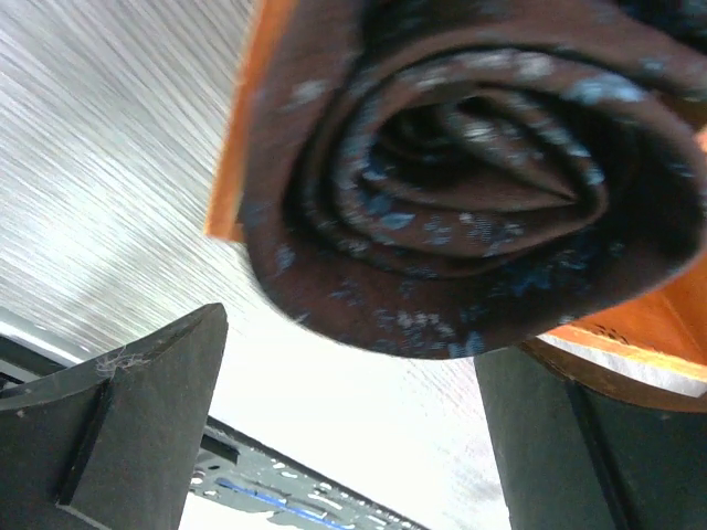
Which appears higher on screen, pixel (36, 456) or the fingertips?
the fingertips
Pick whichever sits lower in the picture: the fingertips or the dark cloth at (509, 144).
the fingertips
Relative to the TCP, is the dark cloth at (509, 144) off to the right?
yes
